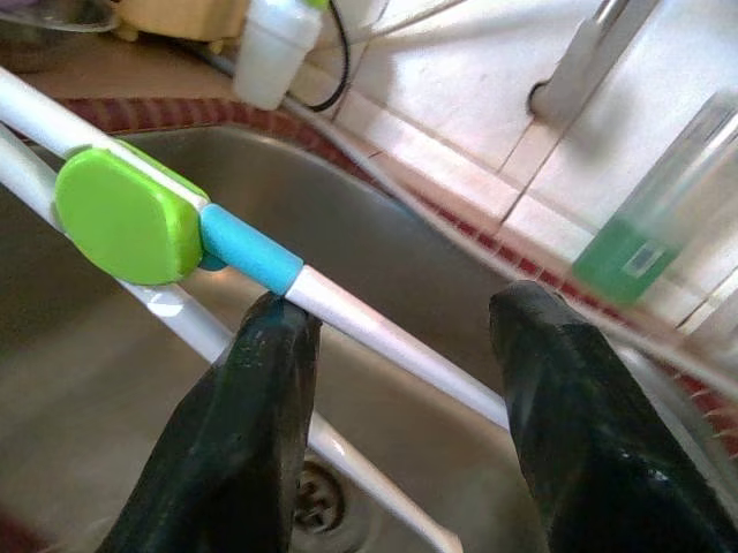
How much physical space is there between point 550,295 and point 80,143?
0.09m

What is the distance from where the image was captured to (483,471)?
369mm

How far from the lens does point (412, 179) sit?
39.9 centimetres

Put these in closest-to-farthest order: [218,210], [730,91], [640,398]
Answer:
[640,398], [218,210], [730,91]

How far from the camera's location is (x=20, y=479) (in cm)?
22.9

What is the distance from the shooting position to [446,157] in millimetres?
422

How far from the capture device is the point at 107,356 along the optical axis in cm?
29.2

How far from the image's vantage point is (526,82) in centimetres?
38.8

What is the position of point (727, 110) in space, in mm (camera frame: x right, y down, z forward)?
(257, -115, 332)

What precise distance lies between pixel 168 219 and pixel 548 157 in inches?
15.12

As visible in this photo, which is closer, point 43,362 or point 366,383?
point 43,362

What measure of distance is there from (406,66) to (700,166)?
0.797 feet

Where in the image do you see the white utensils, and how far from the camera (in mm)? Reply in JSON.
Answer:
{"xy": [266, 271], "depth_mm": 89}

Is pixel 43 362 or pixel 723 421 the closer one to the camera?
pixel 43 362

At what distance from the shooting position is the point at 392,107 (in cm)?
41.9

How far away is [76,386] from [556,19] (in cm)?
42.9

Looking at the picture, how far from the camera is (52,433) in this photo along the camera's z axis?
0.25m

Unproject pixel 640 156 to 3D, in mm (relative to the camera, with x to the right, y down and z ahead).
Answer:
(227, -95, 386)
